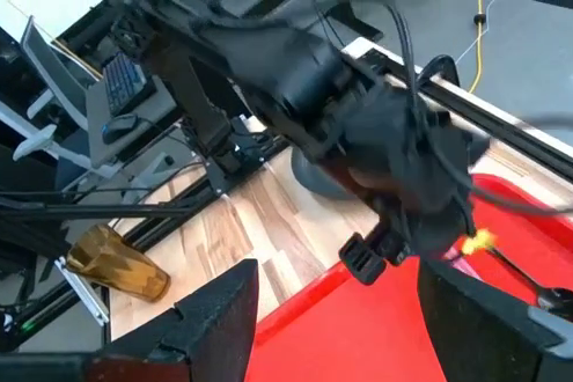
Operator: Relative to the gripper, where exactly is the tray @ 392,349: left/right, above/below, ahead/behind? Report lengths in cm.
Robot: 9.4 cm right / 26.3 cm down / 27.1 cm forward
Operator: How far ahead of your fingertips is the spoon @ 549,293, counting only the way the gripper faces? Report lengths in cm.
Robot: 25.2 cm
Operator: For the tool to point directly at the spoon @ 549,293, does it move up or down in the camera picture?
Robot: down
Operator: I'm aiming for the spoon @ 549,293: left or right from here?
Robot: right
